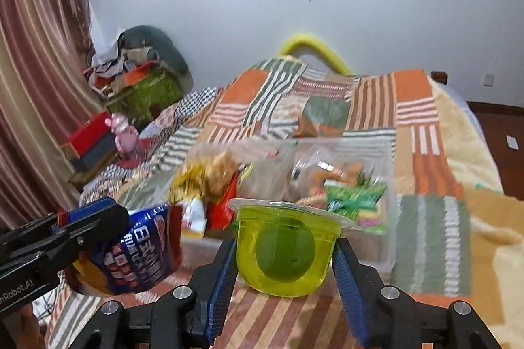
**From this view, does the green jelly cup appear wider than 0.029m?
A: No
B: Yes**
B: Yes

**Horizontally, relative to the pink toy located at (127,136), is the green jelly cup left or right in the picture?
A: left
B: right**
B: right

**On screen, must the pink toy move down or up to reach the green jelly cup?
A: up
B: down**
B: down

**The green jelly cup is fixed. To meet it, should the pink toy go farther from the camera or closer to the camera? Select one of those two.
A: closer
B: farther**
A: closer

